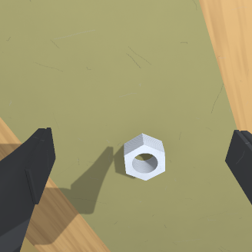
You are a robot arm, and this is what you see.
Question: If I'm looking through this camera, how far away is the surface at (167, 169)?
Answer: 25.7 cm.

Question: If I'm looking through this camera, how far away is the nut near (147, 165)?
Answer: 24.3 cm.

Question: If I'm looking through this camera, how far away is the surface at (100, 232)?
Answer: 31.0 cm.

